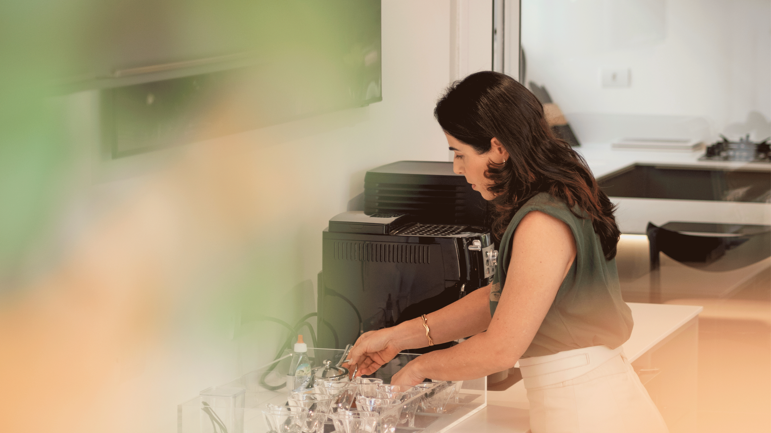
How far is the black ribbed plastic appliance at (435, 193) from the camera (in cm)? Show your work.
Opposite edges: (364, 192), (486, 200)
Real span ≈ 26.8 cm
Span in the image = √((486 - 364)² + (200 - 192)²) = 122 px
Focal length ≈ 2070 px
Depth = focal length · real span / span in the image = 2070 · 26.8 / 122 = 454.7 cm
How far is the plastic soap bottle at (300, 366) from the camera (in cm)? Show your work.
Opposite edges: (302, 335), (290, 390)
Real span ≈ 11.3 cm
Span in the image = √((302 - 290)² + (390 - 335)²) = 56 px
Depth = focal length · real span / span in the image = 2070 · 11.3 / 56 = 417.7 cm
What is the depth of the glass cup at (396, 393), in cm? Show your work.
Opposite edges: (376, 389), (419, 392)
Real span ≈ 8.4 cm
Span in the image = √((419 - 376)² + (392 - 389)²) = 43 px
Depth = focal length · real span / span in the image = 2070 · 8.4 / 43 = 404.4 cm
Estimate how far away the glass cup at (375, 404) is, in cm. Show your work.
Opposite edges: (355, 399), (400, 403)
Real span ≈ 8.6 cm
Span in the image = √((400 - 355)² + (403 - 399)²) = 45 px
Depth = focal length · real span / span in the image = 2070 · 8.6 / 45 = 395.6 cm
